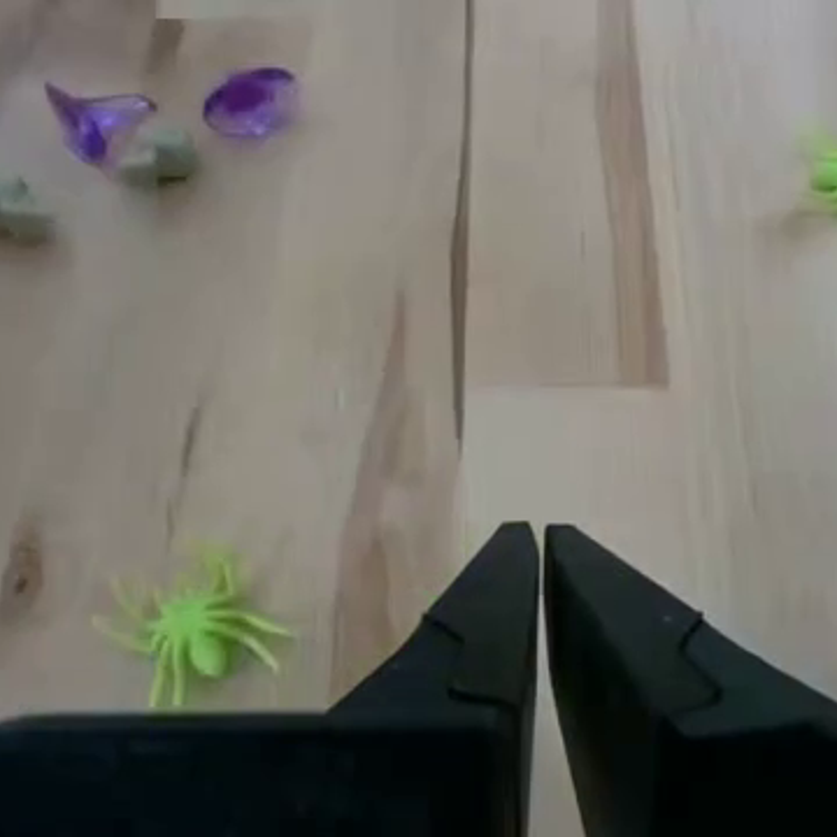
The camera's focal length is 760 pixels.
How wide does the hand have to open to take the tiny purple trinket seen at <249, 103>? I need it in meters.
0.021 m
